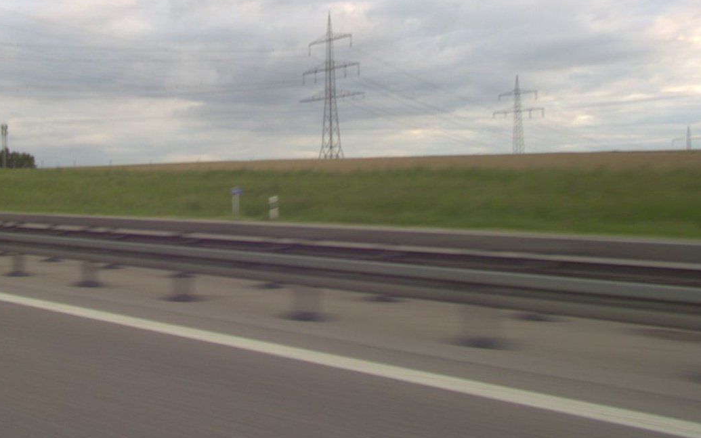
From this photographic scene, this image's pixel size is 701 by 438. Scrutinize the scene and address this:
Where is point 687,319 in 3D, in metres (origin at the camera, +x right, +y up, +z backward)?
(2.47, -0.72, -5.72)

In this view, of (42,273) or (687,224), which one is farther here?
(687,224)

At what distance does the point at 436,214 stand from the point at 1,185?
3905 centimetres

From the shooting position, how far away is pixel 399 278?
22.7 feet

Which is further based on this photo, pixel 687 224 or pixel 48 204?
pixel 48 204

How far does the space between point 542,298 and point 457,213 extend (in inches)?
811

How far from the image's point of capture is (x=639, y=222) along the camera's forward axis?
22240mm

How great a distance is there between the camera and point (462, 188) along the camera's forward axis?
31259 mm

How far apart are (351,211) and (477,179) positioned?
8687 mm

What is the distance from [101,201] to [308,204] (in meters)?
14.5

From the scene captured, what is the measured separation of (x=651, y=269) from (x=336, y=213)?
19.3 meters

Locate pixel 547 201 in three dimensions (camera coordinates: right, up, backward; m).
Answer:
(6.74, 0.66, -25.54)

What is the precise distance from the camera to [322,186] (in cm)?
3489

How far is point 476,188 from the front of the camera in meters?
31.0

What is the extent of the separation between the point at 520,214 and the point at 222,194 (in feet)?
58.4

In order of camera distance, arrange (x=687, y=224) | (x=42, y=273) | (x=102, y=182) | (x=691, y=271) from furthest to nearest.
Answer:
1. (x=102, y=182)
2. (x=687, y=224)
3. (x=42, y=273)
4. (x=691, y=271)

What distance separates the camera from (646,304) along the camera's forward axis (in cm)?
588

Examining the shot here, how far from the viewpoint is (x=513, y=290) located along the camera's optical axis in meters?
6.37

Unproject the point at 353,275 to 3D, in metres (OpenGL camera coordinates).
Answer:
(0.01, -0.55, -7.06)

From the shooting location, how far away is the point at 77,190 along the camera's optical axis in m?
40.9

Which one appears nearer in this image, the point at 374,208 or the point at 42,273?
the point at 42,273

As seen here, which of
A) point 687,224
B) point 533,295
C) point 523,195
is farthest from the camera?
point 523,195

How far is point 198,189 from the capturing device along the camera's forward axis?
39473 mm
